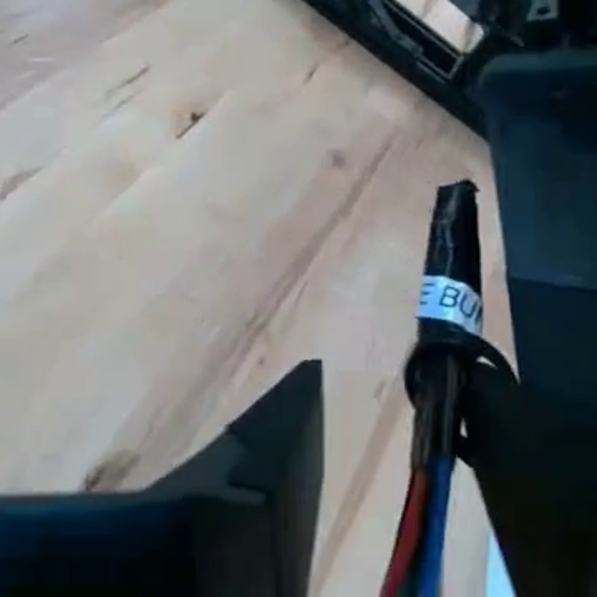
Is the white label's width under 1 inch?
Yes.

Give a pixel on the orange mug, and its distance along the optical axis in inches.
I can't find the orange mug in this picture.

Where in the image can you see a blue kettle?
I can't spot any blue kettle.

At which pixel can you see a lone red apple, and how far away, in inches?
I can't spot any lone red apple.

